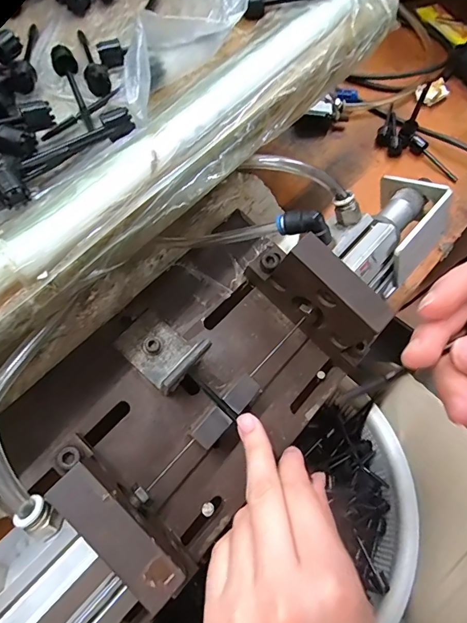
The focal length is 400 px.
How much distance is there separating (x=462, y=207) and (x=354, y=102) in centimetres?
17.0

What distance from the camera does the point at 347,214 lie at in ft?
0.86

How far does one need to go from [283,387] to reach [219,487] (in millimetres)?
78

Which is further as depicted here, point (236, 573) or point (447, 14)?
point (447, 14)

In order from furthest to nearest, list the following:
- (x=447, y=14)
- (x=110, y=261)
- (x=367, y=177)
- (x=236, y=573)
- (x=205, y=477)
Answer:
(x=447, y=14)
(x=367, y=177)
(x=205, y=477)
(x=110, y=261)
(x=236, y=573)

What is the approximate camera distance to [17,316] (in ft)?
0.60

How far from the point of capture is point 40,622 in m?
0.17

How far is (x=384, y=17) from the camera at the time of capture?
0.30m

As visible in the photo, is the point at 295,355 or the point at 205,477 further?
the point at 295,355

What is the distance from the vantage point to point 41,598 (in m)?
0.17

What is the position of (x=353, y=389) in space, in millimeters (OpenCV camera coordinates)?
(148, 96, 491)

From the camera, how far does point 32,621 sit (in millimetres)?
169

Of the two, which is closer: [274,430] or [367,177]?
[274,430]

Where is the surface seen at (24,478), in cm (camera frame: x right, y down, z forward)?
(-12.2, 9.7, 23.3)

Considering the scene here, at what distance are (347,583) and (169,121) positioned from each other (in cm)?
23.5

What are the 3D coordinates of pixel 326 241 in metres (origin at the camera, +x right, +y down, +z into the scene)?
(0.058, -0.044, 0.251)

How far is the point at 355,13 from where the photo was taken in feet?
0.93

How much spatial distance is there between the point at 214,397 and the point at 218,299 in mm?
79

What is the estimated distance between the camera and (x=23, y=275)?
18.2 centimetres

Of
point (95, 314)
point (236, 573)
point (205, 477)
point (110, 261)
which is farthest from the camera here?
point (95, 314)

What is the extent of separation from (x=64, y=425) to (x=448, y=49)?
24.46 inches

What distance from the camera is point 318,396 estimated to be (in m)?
0.28

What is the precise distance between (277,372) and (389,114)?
1.113 feet
